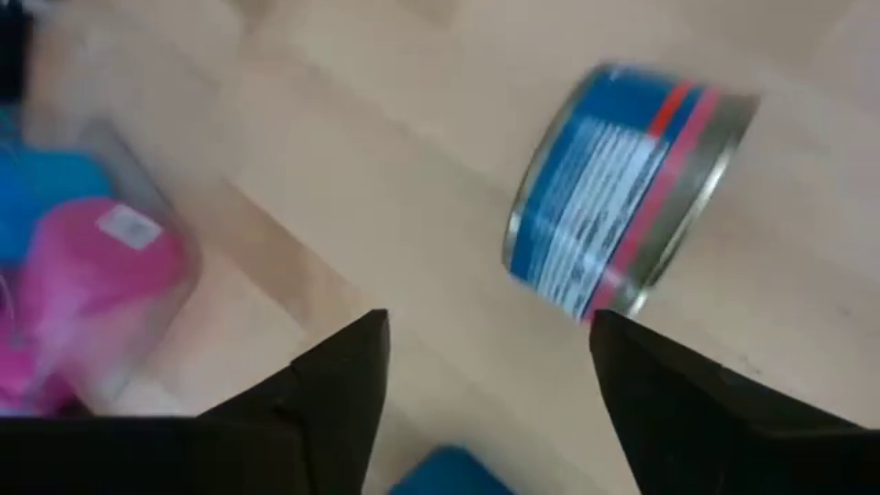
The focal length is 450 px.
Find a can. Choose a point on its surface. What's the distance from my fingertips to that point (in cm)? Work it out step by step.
Where the fingertips would meet: at (485, 328), depth ≈ 11.0 cm
Can: at (646, 131), depth ≈ 13.1 cm
Forward = object depth − fingertip depth = 13.1 − 11.0 = 2.1 cm
Right of the fingertips ≈ 5.0 cm
Down from the fingertips ≈ -5.4 cm
Straight-line distance = √(forward² + right² + down²) = √(2.1² + 5.0² + (-5.4)²) = 7.7 cm
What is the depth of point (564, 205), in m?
0.140
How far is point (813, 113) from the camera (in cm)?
17.1
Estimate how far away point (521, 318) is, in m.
0.232
